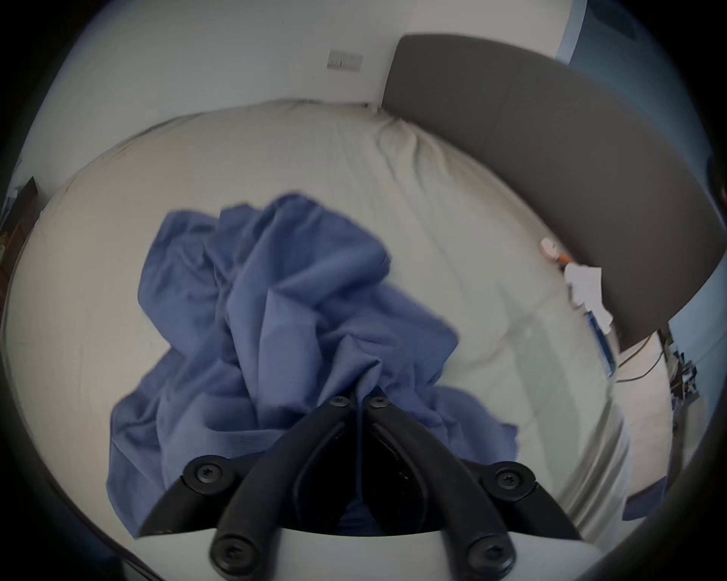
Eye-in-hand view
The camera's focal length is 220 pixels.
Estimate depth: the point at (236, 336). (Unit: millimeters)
About 123 mm from the camera.
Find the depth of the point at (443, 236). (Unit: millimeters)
Its depth is about 279 mm.
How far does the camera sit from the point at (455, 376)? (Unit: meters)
0.172 m, roughly.
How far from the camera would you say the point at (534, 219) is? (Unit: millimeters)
Depth: 437 mm.
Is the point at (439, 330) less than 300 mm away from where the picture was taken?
Yep
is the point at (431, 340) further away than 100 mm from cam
Yep
